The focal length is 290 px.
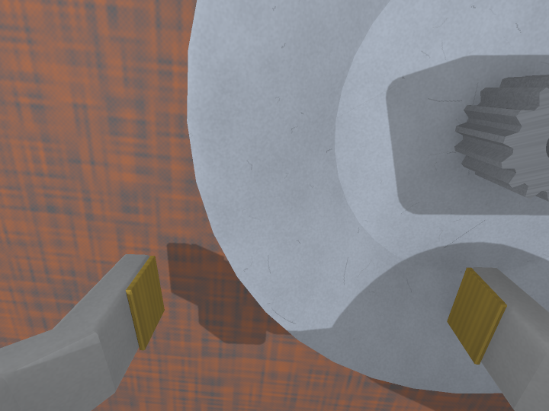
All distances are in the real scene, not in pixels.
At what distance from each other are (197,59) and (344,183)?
0.053m

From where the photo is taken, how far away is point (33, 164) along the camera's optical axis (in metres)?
0.095

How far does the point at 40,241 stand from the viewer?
0.346 ft

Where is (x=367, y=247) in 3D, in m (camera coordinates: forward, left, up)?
(0.096, -0.030, -0.014)

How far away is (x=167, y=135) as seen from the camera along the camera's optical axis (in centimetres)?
9.0

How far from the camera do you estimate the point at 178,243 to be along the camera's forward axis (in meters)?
0.104

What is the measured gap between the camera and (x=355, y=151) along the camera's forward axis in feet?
0.283

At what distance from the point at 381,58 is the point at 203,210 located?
69mm

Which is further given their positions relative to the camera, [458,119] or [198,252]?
[198,252]

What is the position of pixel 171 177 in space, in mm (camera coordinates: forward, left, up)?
(95, 33, 9)

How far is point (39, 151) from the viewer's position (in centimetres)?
9.3

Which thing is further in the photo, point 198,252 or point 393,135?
point 198,252

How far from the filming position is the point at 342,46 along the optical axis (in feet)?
0.244

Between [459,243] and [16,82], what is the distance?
14.5 centimetres

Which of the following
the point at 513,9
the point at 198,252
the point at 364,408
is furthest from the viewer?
the point at 364,408

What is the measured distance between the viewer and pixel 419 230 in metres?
0.095

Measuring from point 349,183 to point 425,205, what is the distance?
2.5 centimetres
